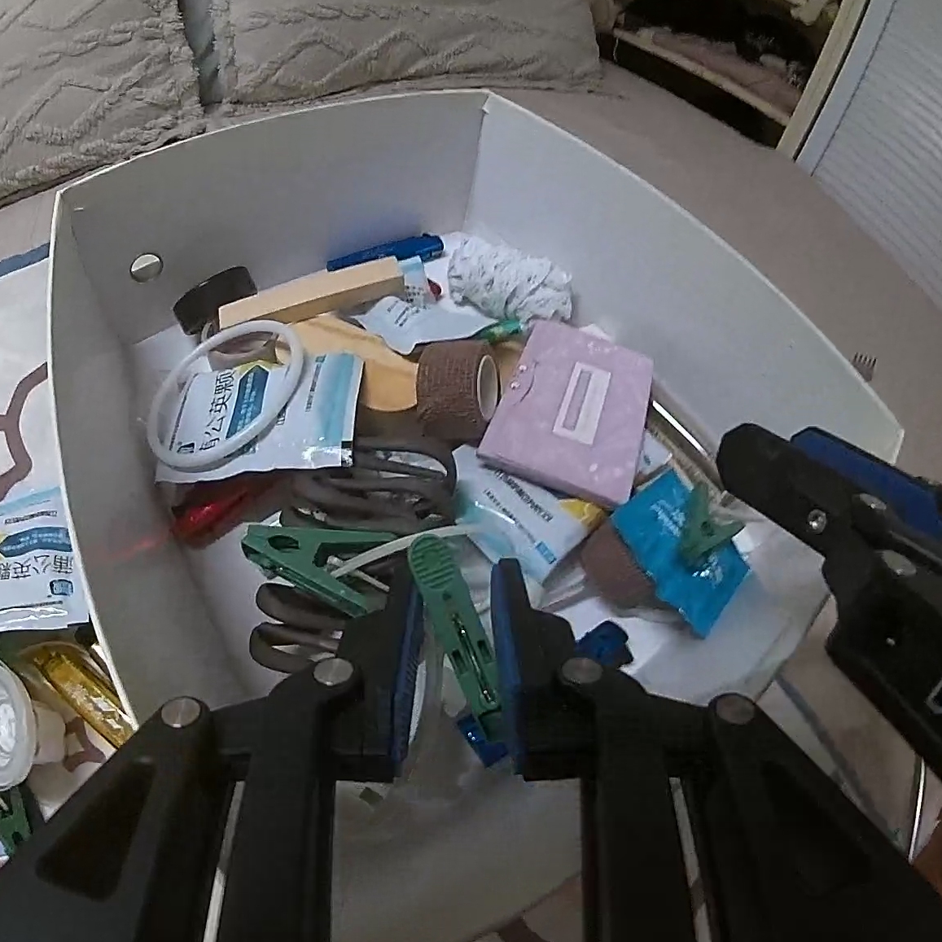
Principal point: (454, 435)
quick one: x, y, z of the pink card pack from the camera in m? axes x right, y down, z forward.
(0.053, -0.017, 0.219)

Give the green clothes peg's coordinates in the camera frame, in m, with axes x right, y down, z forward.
(-0.001, 0.036, 0.111)

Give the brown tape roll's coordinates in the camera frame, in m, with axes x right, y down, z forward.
(0.002, -0.025, 0.200)

